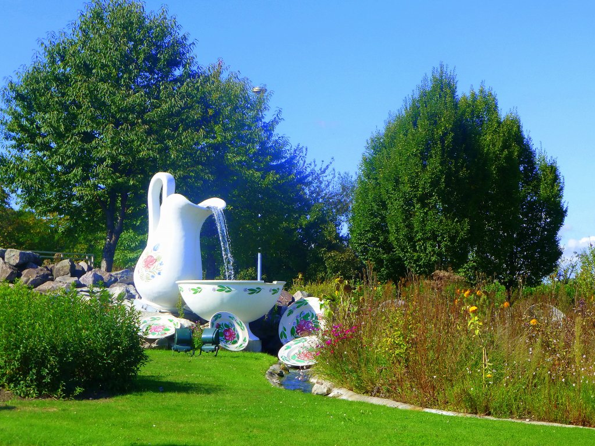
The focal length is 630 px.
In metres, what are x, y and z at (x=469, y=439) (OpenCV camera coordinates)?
(1.39, 1.76, 5.12)

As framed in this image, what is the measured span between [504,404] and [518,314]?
1.56 metres

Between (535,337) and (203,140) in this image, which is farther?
(203,140)

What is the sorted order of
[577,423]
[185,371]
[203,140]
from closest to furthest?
[577,423], [185,371], [203,140]

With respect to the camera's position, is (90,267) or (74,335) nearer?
(74,335)

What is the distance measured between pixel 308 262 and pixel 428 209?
872 cm

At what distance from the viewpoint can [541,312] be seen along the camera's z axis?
297 inches

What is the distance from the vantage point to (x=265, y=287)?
39.6 ft

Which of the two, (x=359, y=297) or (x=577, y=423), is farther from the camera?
(x=359, y=297)

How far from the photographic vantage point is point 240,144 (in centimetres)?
2438

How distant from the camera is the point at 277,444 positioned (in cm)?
486

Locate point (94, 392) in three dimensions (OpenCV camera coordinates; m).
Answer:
(-2.15, 1.80, 6.71)

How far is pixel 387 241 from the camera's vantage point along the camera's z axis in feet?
77.1

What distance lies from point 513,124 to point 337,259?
9007 mm

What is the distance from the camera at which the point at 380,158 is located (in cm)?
2453

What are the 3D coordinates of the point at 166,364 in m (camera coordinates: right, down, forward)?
(-1.89, 2.05, 9.19)

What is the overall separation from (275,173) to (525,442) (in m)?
20.5

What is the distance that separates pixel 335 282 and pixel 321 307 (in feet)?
2.43

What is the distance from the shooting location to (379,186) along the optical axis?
80.0 feet

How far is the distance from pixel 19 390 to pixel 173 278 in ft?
21.2

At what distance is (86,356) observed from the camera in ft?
21.5

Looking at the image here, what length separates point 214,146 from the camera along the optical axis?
75.0ft

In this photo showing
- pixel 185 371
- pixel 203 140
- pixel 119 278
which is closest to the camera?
pixel 185 371
